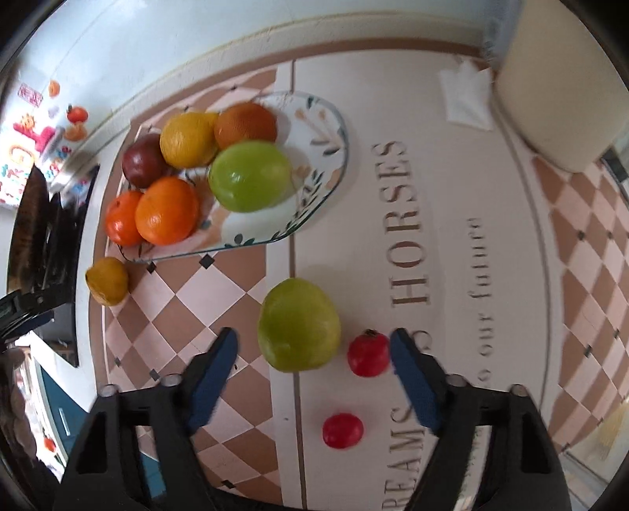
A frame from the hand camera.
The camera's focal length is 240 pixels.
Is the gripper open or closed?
Open
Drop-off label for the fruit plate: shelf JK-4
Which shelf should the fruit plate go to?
The fruit plate should go to shelf JK-4.
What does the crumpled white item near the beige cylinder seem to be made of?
Paper or tissue
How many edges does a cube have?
Twelve edges
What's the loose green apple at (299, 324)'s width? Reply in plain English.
It measures about 5.1 cm.
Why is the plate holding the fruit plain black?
The plate isn't black; it is white with a painted leafy pattern.
